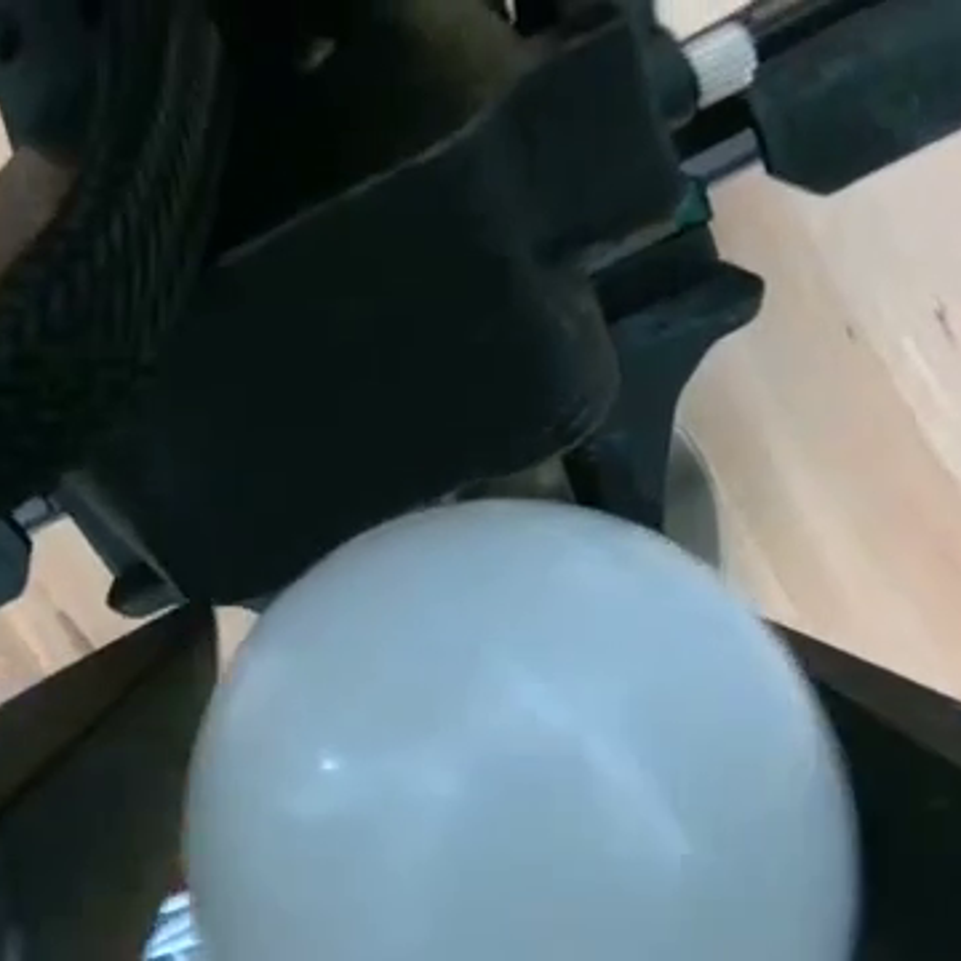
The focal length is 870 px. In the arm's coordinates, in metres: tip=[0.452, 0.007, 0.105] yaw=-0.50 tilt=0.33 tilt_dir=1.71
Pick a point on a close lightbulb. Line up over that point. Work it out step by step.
Close lightbulb: at (516, 735)
Where the gripper would land: (472, 633)
Offset right in the image ~ 0.008 m
Offset up in the image ~ 0.002 m
Image right, in the arm's axes = (cos(yaw), sin(yaw)) = (cos(-0.50), sin(-0.50)) = (0.878, -0.479)
Image up, in the arm's axes = (-sin(yaw), cos(yaw)) = (0.479, 0.878)
Move = offset right * image right + offset up * image up = 0.008 * (0.878, -0.479) + 0.002 * (0.479, 0.878) = (0.008, -0.002) m
New position = tip + move = (0.452, 0.007) + (0.008, -0.002) = (0.460, 0.005) m
Distance to move = sqrt(0.008**2 + (-0.002)**2) = 0.008 m
Lined up before the move (within 0.02 m)? 0.008 < 0.02, so yes
